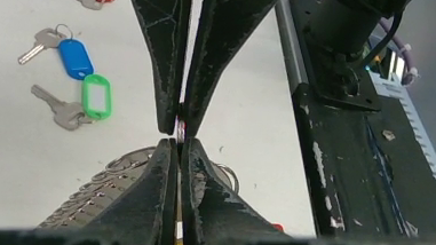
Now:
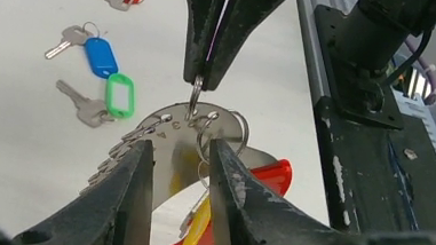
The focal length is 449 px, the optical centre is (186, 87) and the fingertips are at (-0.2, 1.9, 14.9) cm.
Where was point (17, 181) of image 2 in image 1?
out of view
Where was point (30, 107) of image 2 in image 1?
[5, 114]
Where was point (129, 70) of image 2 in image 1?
[105, 70]
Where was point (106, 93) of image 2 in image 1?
[83, 95]
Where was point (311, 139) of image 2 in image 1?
[291, 127]
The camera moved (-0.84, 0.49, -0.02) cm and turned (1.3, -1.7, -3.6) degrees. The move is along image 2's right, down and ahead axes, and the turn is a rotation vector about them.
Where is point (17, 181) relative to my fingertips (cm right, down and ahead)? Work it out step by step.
Match in image 1: out of view, so can't triangulate
Estimated depth ≈ 27.9 cm
Right of the camera = (x − centre x) × depth ÷ focal length = (17 − 186) × 27.9 ÷ 449 = -10.5 cm
Down from the camera = (y − centre y) × depth ÷ focal length = (181 − 87) × 27.9 ÷ 449 = 5.8 cm
Offset = (right, down, depth) − fingertips = (-10.5, 5.8, 27.9) − (-0.2, 1.9, 14.9) = (-10.3, 3.9, 13.0) cm
Would the fingertips close on that exact spot? no
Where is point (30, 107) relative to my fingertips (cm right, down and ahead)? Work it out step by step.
Match in image 1: (5, 114)
Lens distortion: small
Corrected for the turn = (5, 114) rotated by (-1.3, 1.7, 3.6) degrees = (18, 113)
Parallax in x = 18 − 30 = -12 px
Pixels from centre = 18 − 186 = -168 px
Depth = (focal length × move right − pixels from centre × move ahead) ÷ parallax = (449 × (-0.84) − (-168) × (-0.02)) ÷ (-12) = (-377.16 − 3.36) ÷ (-12) = -380.52 ÷ (-12) = 31.7 cm
Right of the camera = (x − centre x) × depth ÷ focal length = (30 − 186) × 31.7 ÷ 449 = -11.0 cm
Down from the camera = (y − centre y) × depth ÷ focal length = (107 − 87) × 31.7 ÷ 449 = 1.4 cm
Offset = (right, down, depth) − fingertips = (-11.0, 1.4, 31.7) − (-0.2, 1.9, 14.9) = (-10.8, -0.5, 16.8) cm
Would the fingertips close on that exact spot? no
